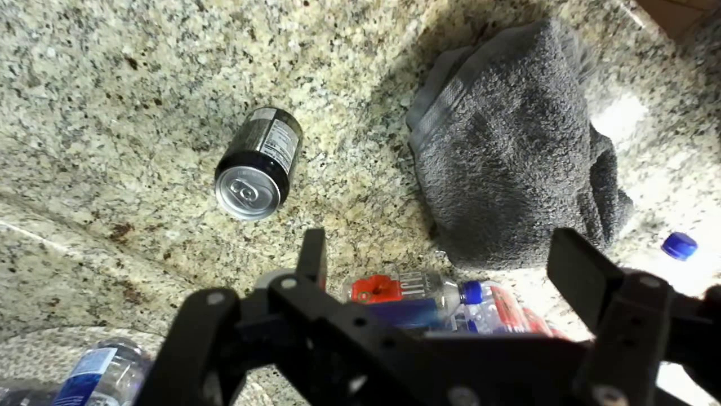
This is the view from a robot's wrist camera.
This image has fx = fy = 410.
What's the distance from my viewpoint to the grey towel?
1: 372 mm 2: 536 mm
1
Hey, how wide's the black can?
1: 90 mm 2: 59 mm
2
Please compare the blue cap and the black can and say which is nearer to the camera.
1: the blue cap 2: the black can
2
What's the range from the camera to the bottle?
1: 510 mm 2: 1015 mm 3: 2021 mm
1
